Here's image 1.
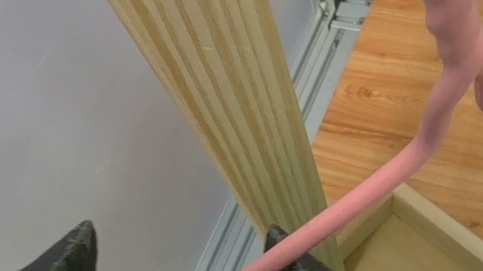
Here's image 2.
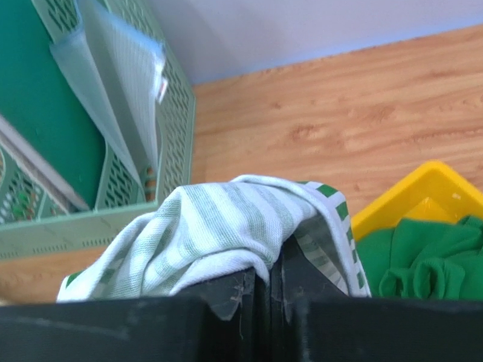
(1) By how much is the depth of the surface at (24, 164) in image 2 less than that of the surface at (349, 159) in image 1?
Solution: 188 mm.
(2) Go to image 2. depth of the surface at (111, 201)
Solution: 514 mm.
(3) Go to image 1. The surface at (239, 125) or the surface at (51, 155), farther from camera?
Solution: The surface at (51, 155).
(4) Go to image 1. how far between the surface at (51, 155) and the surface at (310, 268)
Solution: 289 mm.
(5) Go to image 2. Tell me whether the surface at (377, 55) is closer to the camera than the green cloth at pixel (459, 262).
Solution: No.
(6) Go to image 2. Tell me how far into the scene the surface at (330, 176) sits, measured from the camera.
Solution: 524 mm.
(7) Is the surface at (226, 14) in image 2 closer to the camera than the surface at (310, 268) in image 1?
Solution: No.
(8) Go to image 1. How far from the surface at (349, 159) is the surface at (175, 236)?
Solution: 204 mm.
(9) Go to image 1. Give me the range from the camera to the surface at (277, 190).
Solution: 298 mm.
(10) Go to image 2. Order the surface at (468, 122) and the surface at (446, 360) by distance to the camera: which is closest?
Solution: The surface at (446, 360).
